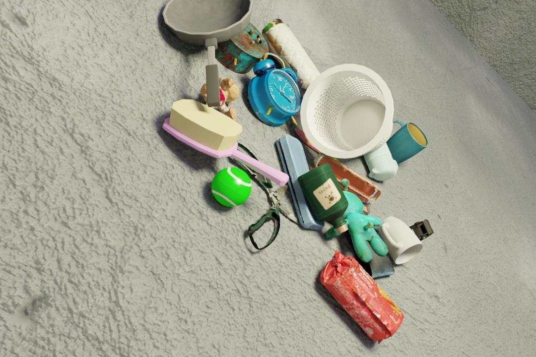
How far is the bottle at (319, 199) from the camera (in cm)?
86.5
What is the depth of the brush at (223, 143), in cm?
75.7
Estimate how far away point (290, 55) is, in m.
1.045
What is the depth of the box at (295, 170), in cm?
91.5
